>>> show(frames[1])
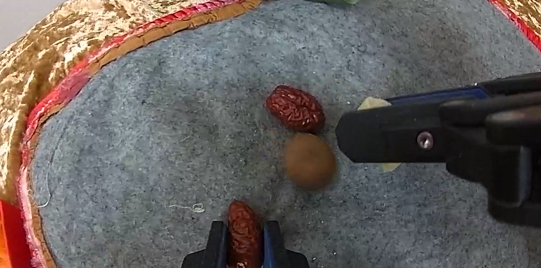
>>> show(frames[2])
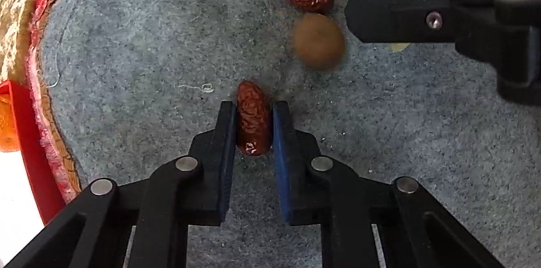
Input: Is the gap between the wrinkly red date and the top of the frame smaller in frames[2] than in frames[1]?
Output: yes
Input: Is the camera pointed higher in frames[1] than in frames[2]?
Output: yes
